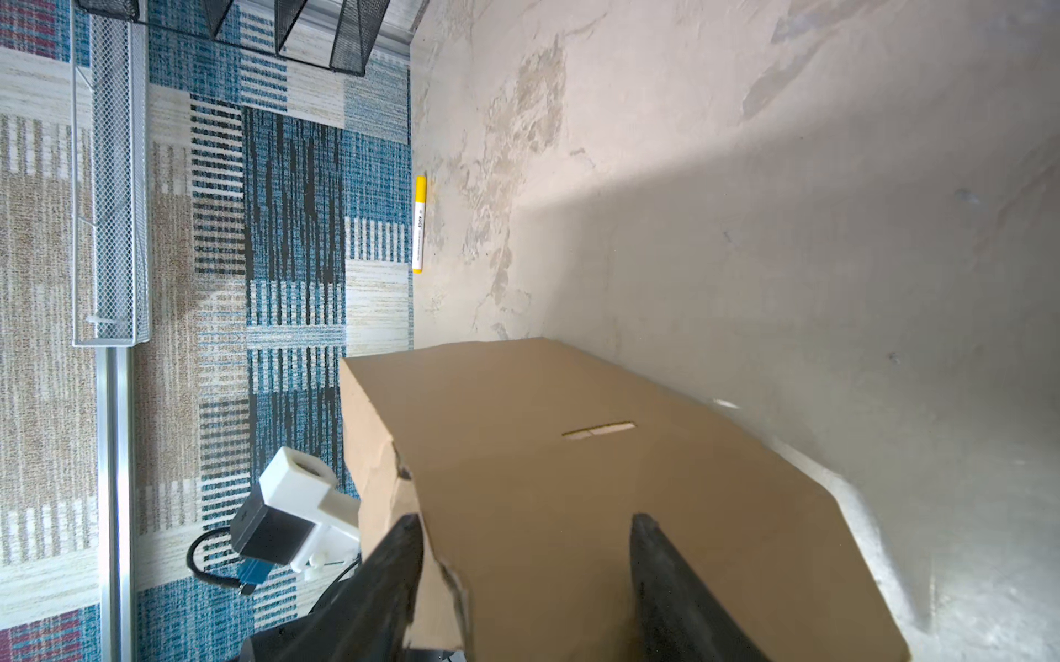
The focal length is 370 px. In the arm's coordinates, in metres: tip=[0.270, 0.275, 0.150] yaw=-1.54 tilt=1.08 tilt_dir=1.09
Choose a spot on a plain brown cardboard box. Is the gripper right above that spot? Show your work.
Plain brown cardboard box: at (542, 575)
Spot straight below the gripper: (563, 527)
Error right in the picture ≈ 0.005 m (measured parallel to the ground, though from here the point appears left of the landing spot)
Error up in the picture ≈ -0.006 m
Picture right, in the arm's axes = (cos(yaw), sin(yaw)) = (cos(-1.54), sin(-1.54)) = (0.031, -1.000)
Picture up, in the arm's axes = (-sin(yaw), cos(yaw)) = (1.000, 0.031)
Move = error right × picture right + error up × picture up = 0.005 × (0.031, -1.000) + (-0.006) × (1.000, 0.031) = (-0.006, -0.005) m
Target = tip + move = (0.270, 0.275) + (-0.006, -0.005) = (0.264, 0.270) m
Distance to move = √((-0.006)² + (-0.005)²) = 0.008 m
Lined up (within 0.02 m)? 0.008 < 0.02, so yes
